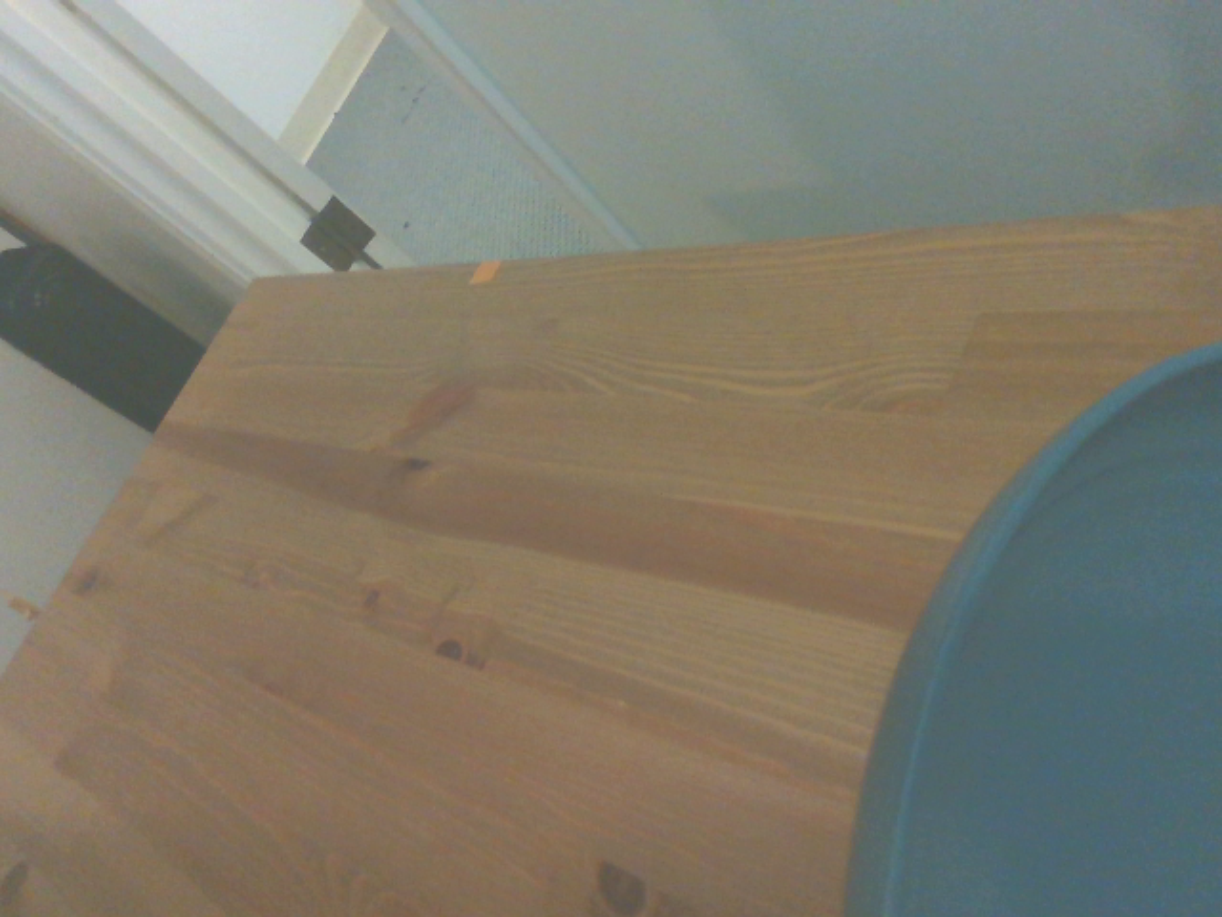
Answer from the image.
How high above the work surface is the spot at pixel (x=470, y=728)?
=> The spot at pixel (x=470, y=728) is 0 centimetres above the work surface.
